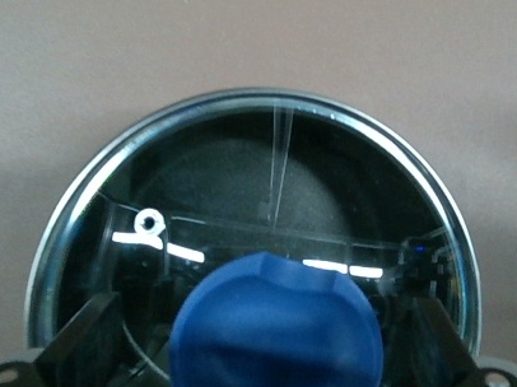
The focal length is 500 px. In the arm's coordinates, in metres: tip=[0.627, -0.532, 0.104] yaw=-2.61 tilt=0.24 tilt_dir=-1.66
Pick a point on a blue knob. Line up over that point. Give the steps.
Blue knob: pixel (274, 350)
Where the gripper would land: (268, 325)
Error right in the image ≈ -0.001 m
Error up in the image ≈ 0.001 m
Image right, in the arm's axes = (cos(yaw), sin(yaw)) = (cos(-2.61), sin(-2.61)) = (-0.862, -0.507)
Image up, in the arm's axes = (-sin(yaw), cos(yaw)) = (0.507, -0.862)
Move = error right × image right + error up × image up = -0.001 × (-0.862, -0.507) + 0.001 × (0.507, -0.862) = (0.001, 0.000) m
New position = tip + move = (0.627, -0.532) + (0.001, 0.000) = (0.628, -0.532) m
Distance to move = √(0.001² + 0.000²) = 0.001 m
Already lined up (within 0.02 m)? 0.001 < 0.02, so yes
